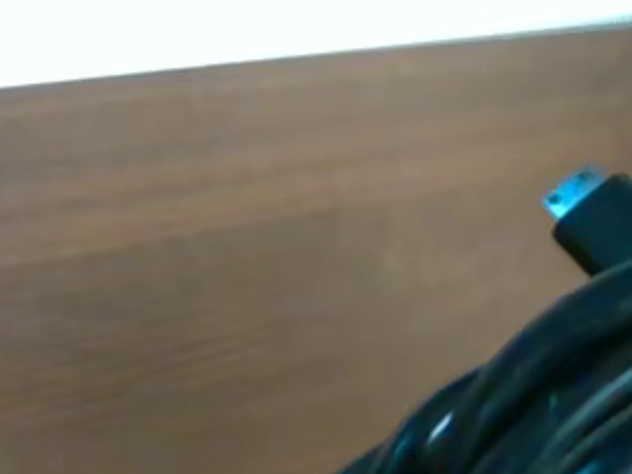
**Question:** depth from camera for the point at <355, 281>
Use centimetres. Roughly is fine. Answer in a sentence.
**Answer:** From the lens, the point at <355, 281> is about 47cm away.

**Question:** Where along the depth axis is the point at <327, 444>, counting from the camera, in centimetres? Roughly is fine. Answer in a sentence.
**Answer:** Relative to the camera, the point at <327, 444> sits at a depth of 41cm.

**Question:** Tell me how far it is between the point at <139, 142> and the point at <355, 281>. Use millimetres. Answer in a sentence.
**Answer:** Taking depth into account, the point at <139, 142> and the point at <355, 281> are 181mm apart.

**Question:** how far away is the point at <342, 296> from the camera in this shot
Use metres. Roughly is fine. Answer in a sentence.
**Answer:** The camera is separated from the point at <342, 296> by 0.47m.

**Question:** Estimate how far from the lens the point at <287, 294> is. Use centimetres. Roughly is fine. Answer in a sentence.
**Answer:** The estimated depth of the point at <287, 294> from the camera is 46cm.

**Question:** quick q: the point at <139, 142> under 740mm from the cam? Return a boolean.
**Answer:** true

